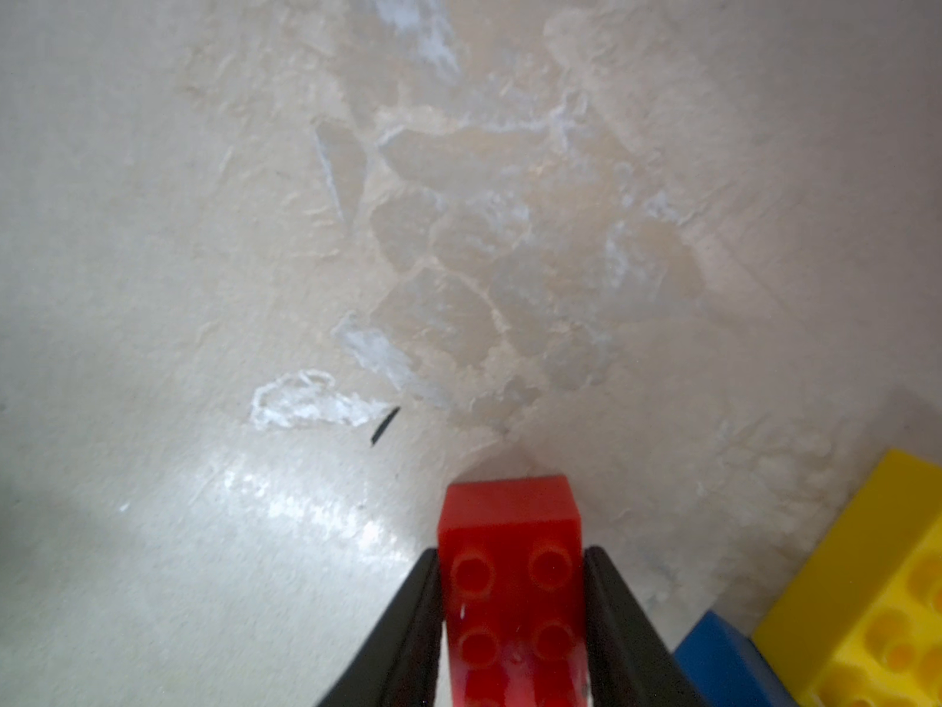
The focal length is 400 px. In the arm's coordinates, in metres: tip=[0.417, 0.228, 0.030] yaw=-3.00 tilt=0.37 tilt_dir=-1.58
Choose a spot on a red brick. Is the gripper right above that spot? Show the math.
Red brick: at (508, 508)
Where the gripper would land: (516, 576)
Offset right in the picture ≈ -0.002 m
Offset up in the picture ≈ 0.016 m
Picture right, in the arm's axes = (cos(yaw), sin(yaw)) = (cos(-3.00), sin(-3.00)) = (-0.990, -0.141)
Picture up, in the arm's axes = (-sin(yaw), cos(yaw)) = (0.141, -0.990)
Move = offset right * picture right + offset up * picture up = -0.002 * (-0.990, -0.141) + 0.016 * (0.141, -0.990) = (0.004, -0.016) m
Target = tip + move = (0.417, 0.228) + (0.004, -0.016) = (0.421, 0.212) m
Length of the move = sqrt(0.004^2 + (-0.016)^2) = 0.016 m
Lined up (within 0.02 m)? 0.016 < 0.02, so yes
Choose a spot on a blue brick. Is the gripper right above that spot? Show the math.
Blue brick: at (725, 661)
Where the gripper would land: (516, 576)
Offset right in the picture ≈ 0.054 m
Offset up in the picture ≈ -0.024 m
Picture right, in the arm's axes = (cos(yaw), sin(yaw)) = (cos(-3.00), sin(-3.00)) = (-0.990, -0.141)
Picture up, in the arm's axes = (-sin(yaw), cos(yaw)) = (0.141, -0.990)
Move = offset right * picture right + offset up * picture up = 0.054 * (-0.990, -0.141) + (-0.024) * (0.141, -0.990) = (-0.057, 0.016) m
Target = tip + move = (0.417, 0.228) + (-0.057, 0.016) = (0.360, 0.244) m
Length of the move = sqrt((-0.057)^2 + 0.016^2) = 0.059 m
Lined up (within 0.02 m)? 0.059 >= 0.02, so no
